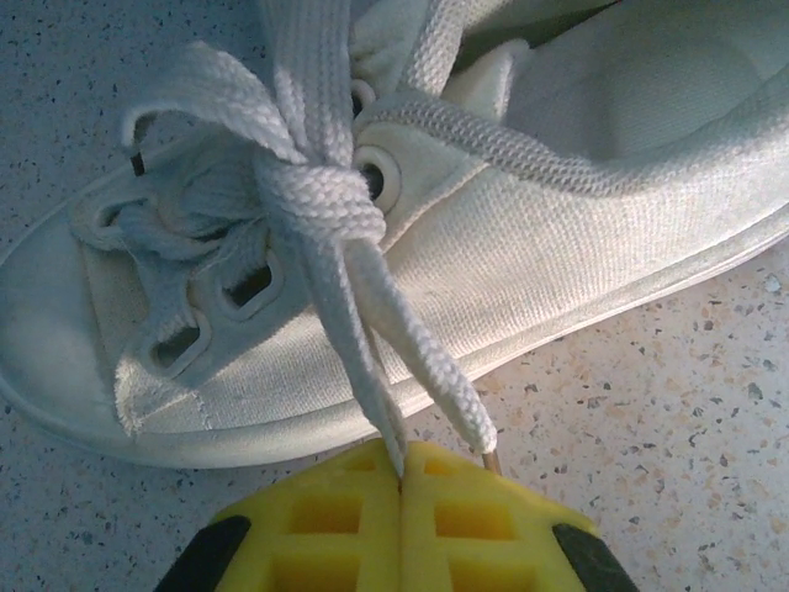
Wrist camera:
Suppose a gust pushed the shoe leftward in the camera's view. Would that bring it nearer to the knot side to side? Yes
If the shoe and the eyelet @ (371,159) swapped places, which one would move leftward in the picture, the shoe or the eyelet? The shoe
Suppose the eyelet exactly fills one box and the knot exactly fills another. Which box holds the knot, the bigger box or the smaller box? The bigger box
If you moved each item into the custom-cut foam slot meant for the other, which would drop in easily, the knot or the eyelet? The eyelet
